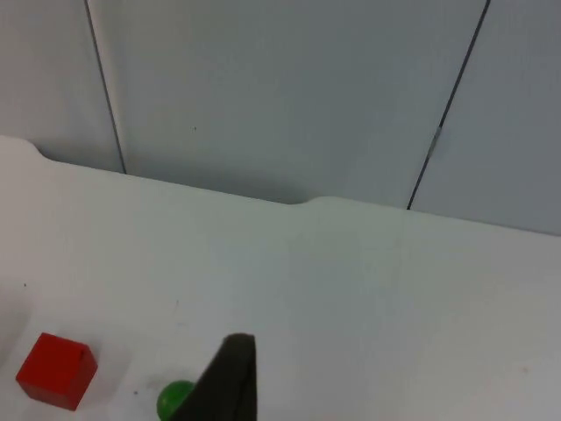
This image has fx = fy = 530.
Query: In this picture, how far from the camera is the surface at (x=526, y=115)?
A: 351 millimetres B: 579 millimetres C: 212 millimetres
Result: B: 579 millimetres
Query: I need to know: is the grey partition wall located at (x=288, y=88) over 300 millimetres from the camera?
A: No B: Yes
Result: B: Yes
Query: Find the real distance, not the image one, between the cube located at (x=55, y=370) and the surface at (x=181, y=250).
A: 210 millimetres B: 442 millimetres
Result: A: 210 millimetres
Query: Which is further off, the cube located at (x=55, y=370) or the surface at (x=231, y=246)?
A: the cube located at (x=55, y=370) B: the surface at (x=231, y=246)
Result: B: the surface at (x=231, y=246)
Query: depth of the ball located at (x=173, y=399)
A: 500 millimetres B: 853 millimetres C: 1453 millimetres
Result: A: 500 millimetres
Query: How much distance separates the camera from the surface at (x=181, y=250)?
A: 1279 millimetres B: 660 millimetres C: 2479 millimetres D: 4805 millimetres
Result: B: 660 millimetres
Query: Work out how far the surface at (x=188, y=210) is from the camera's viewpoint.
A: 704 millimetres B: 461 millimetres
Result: A: 704 millimetres
